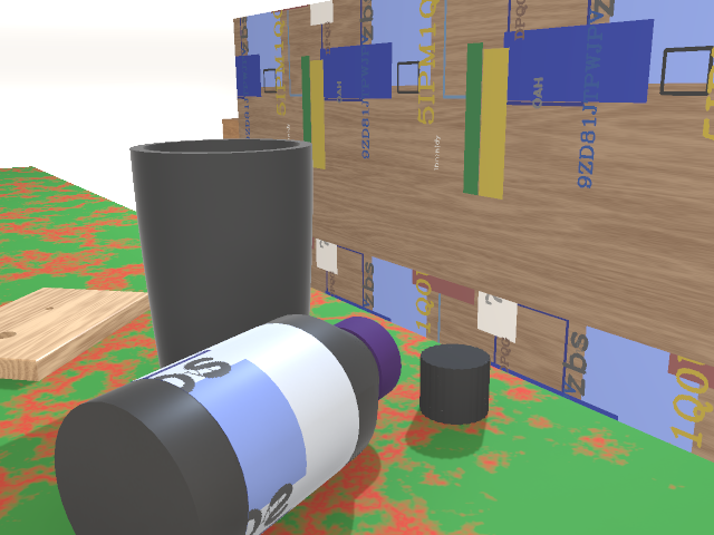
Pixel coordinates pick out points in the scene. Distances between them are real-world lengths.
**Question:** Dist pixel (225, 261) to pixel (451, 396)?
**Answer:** 3.7 inches.

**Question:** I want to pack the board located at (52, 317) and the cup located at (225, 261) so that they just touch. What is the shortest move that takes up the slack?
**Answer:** 1.9 inches.

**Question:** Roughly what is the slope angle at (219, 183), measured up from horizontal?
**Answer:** 89°.

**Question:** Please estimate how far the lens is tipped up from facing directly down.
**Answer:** 76°.

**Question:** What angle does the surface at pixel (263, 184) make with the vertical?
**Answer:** 1°.

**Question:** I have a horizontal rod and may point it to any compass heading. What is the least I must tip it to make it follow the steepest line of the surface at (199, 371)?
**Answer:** 6°.

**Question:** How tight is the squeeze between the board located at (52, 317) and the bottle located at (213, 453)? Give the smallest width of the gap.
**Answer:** 4.4 inches.

